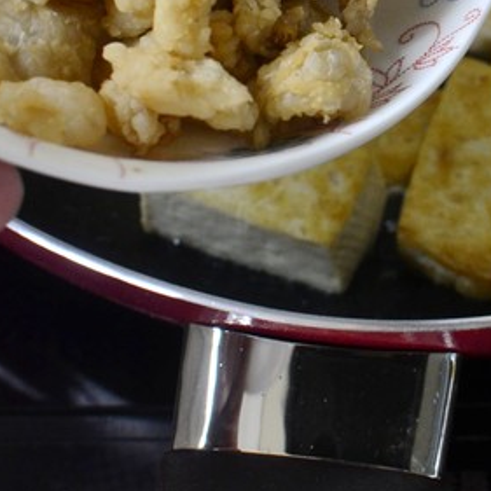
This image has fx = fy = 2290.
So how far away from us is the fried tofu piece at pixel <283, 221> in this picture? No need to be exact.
The fried tofu piece at pixel <283, 221> sits 55 centimeters from the camera.
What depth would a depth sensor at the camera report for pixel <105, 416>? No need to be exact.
As far as I can tell, pixel <105, 416> is 54 centimeters from the camera.
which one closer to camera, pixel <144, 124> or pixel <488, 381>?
Of pixel <144, 124> and pixel <488, 381>, nearest the camera position is pixel <144, 124>.
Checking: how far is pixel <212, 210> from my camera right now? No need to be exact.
From the lens, pixel <212, 210> is about 55 centimeters away.
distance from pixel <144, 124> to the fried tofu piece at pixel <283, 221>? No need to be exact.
The real-world distance between pixel <144, 124> and the fried tofu piece at pixel <283, 221> is approximately 10 centimeters.
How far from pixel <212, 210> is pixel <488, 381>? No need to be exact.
The actual distance between pixel <488, 381> and pixel <212, 210> is close to 8 centimeters.
